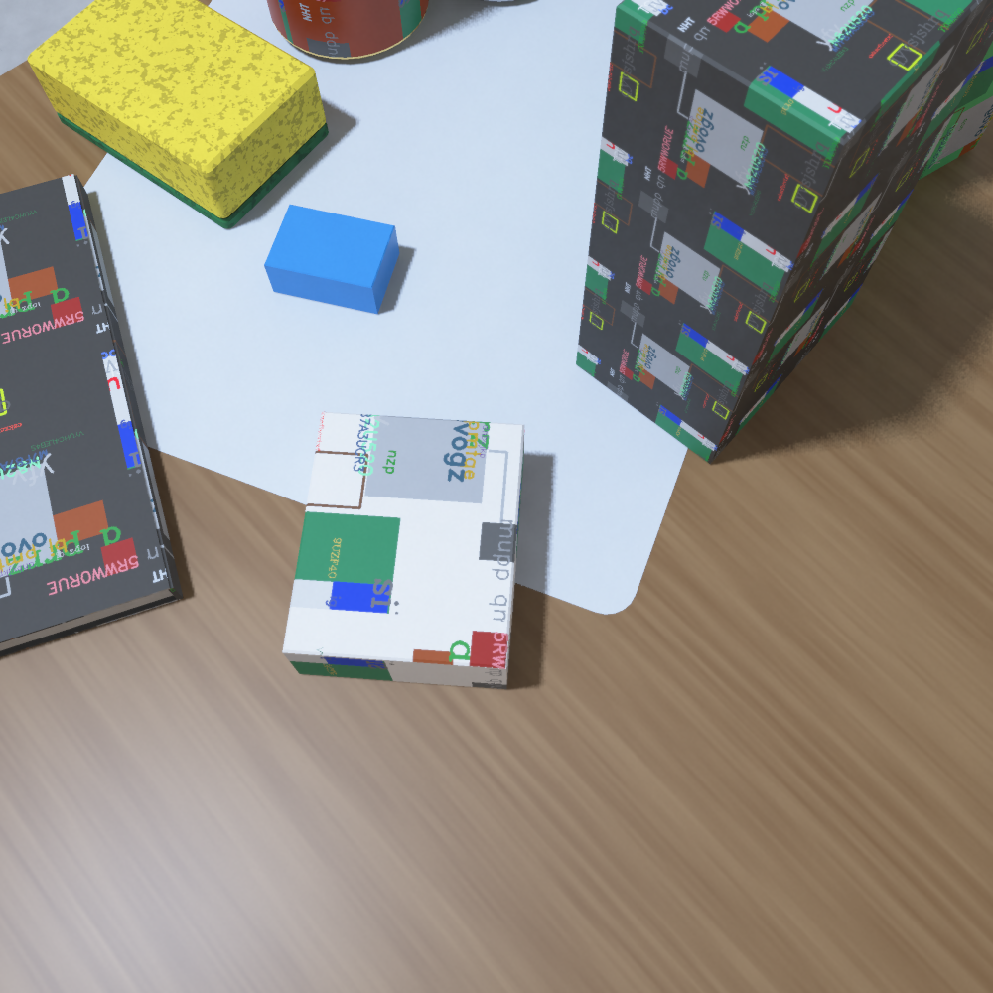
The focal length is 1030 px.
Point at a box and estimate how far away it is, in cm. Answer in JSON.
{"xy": [408, 551], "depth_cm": 34.1}
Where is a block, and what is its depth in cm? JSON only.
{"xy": [333, 258], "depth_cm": 40.2}
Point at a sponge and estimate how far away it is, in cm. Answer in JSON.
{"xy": [184, 99], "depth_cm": 41.1}
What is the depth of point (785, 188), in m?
0.25
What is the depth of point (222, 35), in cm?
42.4
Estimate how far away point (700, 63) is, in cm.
24.3
